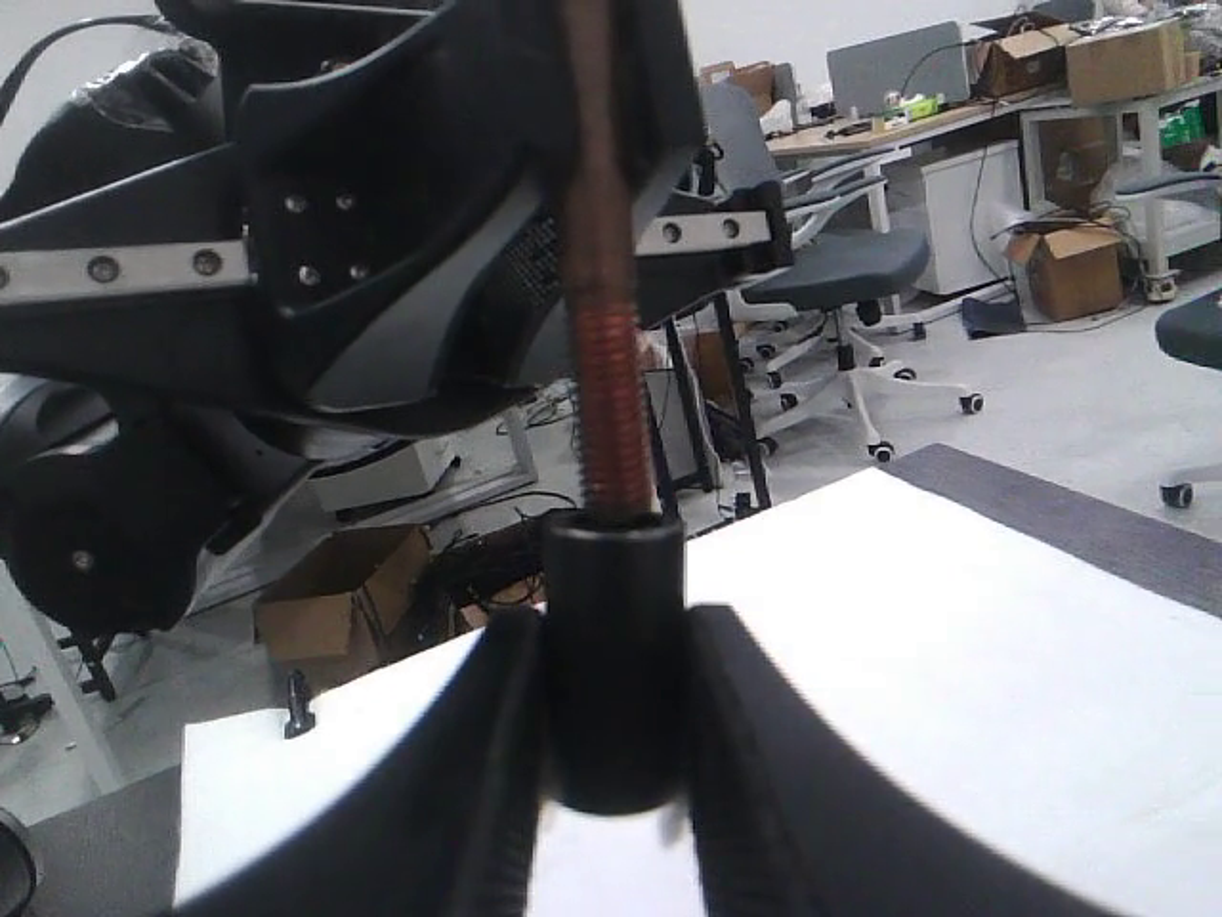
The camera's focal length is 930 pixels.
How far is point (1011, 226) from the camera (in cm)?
342.4
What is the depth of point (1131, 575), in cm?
60.0
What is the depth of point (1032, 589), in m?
0.613
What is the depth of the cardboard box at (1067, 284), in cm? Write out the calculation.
True size ≈ 29.4 cm
Endpoints: (1061, 230), (1071, 318)
Size in the image = √((1071 − 1061)² + (318 − 230)²) = 89 px
Depth = focal length × true size ÷ size in the image = 930 × 29.4 ÷ 89 = 307.2 cm
